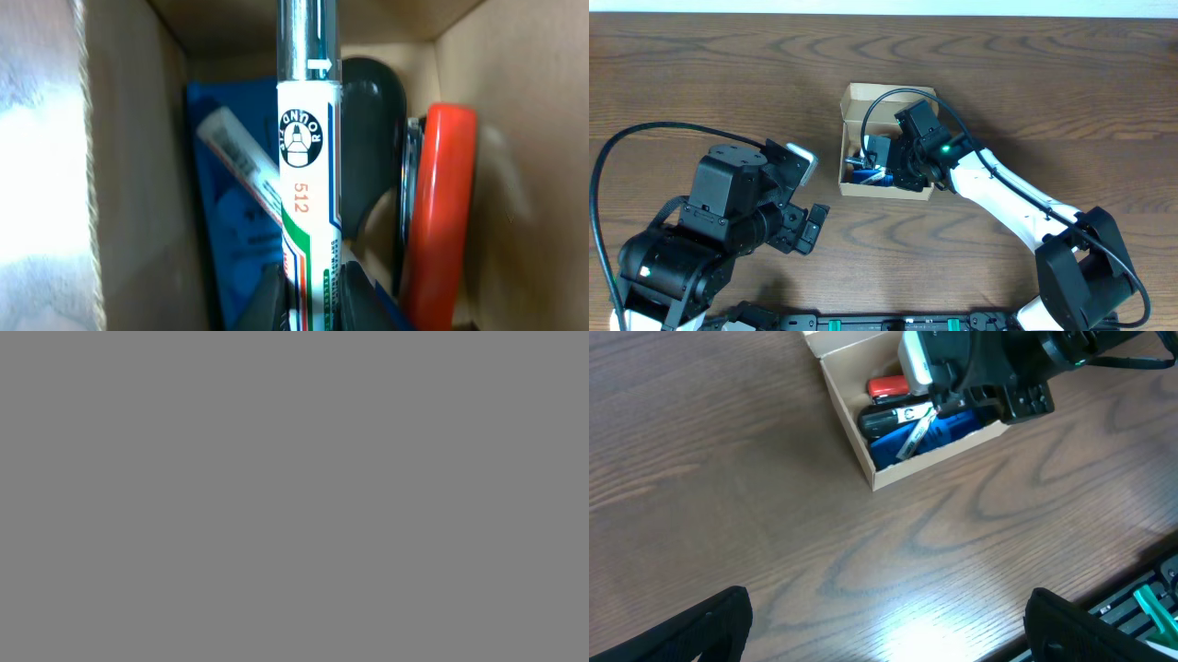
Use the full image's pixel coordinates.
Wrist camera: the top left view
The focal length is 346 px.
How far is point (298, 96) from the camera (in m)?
0.072
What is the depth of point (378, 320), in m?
0.064
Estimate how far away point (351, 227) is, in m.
0.160
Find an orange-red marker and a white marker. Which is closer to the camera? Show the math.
Orange-red marker: at (440, 207), depth ≈ 14.7 cm
White marker: at (307, 195), depth ≈ 7.5 cm
Depths: 7.5 < 14.7
Closer: white marker
